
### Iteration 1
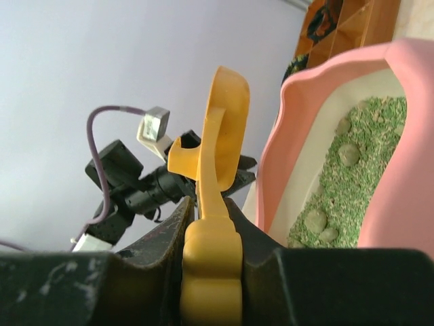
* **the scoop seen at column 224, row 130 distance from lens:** 18.9 cm
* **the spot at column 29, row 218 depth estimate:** 76.7 cm

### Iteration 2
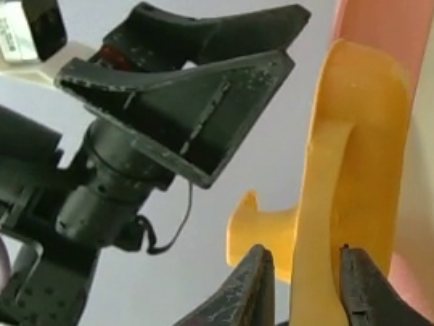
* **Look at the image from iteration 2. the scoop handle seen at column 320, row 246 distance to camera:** 13.9 cm
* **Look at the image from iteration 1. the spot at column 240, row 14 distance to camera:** 79.3 cm

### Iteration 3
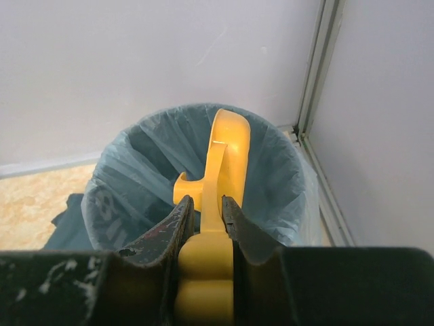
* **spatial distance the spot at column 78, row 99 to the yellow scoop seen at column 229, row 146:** 47.9 cm
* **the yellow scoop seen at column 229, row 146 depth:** 20.0 cm
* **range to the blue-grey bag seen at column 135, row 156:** 34.0 cm

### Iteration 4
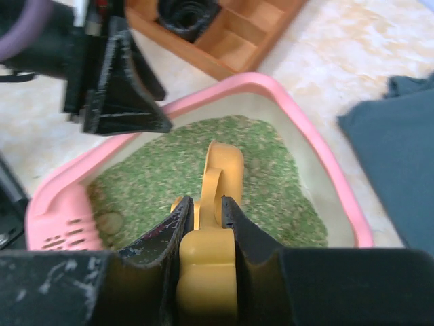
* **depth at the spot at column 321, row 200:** 34.9 cm
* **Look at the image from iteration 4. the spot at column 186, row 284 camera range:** 4.8 cm
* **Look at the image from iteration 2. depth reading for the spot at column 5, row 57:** 38.9 cm

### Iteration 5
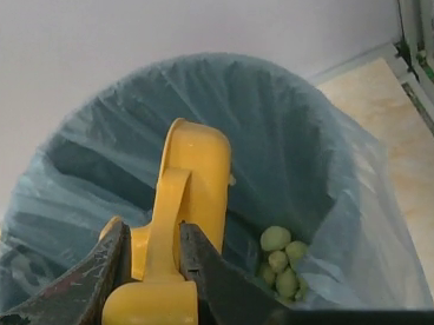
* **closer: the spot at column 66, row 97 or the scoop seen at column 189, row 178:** the scoop seen at column 189, row 178
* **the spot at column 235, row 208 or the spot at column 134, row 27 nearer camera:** the spot at column 235, row 208
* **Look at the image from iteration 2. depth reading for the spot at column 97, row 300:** 86.9 cm
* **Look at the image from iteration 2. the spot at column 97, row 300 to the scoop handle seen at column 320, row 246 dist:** 76.9 cm
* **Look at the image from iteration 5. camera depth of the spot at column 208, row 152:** 21.0 cm
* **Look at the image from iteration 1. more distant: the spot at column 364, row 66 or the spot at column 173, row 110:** the spot at column 173, row 110
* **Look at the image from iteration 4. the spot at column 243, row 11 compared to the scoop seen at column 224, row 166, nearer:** the scoop seen at column 224, row 166
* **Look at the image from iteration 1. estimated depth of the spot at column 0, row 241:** 76.1 cm
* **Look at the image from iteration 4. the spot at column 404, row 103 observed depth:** 36.9 cm
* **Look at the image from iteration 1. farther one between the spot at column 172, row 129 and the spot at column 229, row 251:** the spot at column 172, row 129
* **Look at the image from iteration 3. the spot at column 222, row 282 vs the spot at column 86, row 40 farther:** the spot at column 86, row 40
